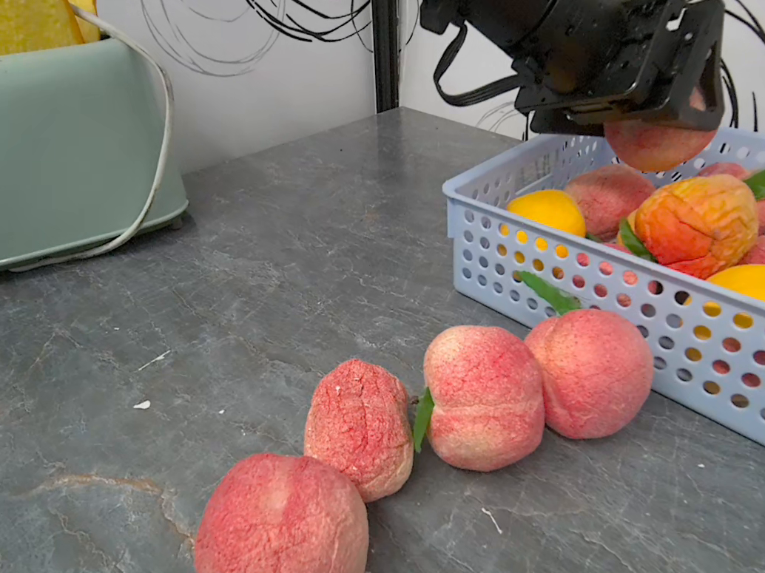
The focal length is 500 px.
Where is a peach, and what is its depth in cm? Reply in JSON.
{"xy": [280, 543], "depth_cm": 18.7}
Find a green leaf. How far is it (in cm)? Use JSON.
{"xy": [428, 404], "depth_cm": 26.0}
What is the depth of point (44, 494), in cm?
28.4
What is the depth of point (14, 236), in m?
0.45
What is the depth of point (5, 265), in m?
0.46
